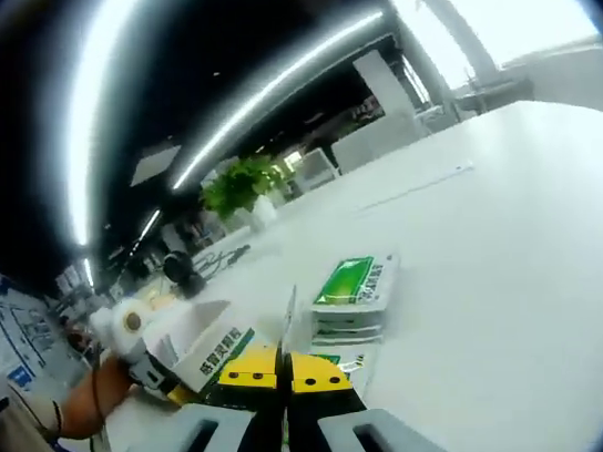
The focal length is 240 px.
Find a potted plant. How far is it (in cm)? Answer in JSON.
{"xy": [235, 191], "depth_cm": 86.4}
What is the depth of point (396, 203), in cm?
38.0
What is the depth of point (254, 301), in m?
0.36
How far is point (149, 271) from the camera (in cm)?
467.3
